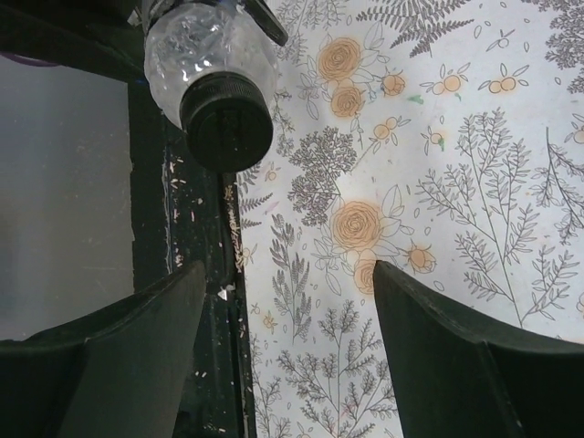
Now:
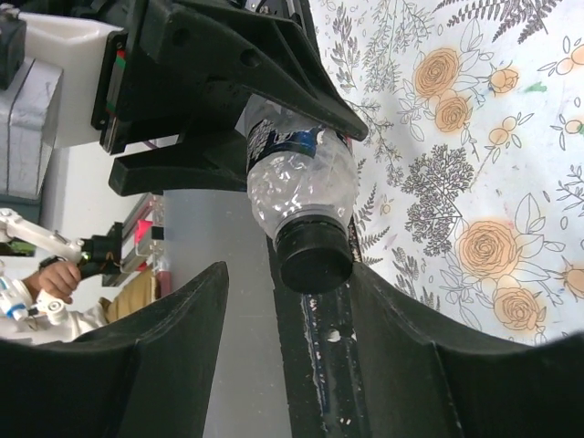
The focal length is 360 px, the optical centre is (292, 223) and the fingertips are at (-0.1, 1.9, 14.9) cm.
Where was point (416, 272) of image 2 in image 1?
[292, 239]
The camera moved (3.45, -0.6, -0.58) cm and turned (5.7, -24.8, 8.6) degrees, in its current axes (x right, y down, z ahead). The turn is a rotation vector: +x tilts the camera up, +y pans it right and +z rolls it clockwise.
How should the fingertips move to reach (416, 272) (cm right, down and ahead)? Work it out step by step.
Match in image 1: (292, 239)
Lens distortion: small
Without the rotation = (292, 239) rotated by (-5.7, 24.8, -8.6) degrees = (464, 266)
Disparity in x = 464 - 416 = 48 px
Pixels from centre = 464 - 292 = 172 px
Depth = (focal length * move right - pixels from centre * move ahead) / disparity = (360 * 3.45 - 172 * (-0.58)) / 48 = (1242 - (-99.76)) / 48 = 1341.76 / 48 = 28.0 cm
Right of the camera = (x - centre x) * depth / focal length = (416 - 292) * 28.0 / 360 = 9.6 cm
Down from the camera = (y - centre y) * depth / focal length = (272 - 223) * 28.0 / 360 = 3.8 cm
Offset = (right, down, depth) - fingertips = (9.6, 3.8, 28.0) - (-0.1, 1.9, 14.9) = (9.7, 1.9, 13.1) cm
Between the fingers? no
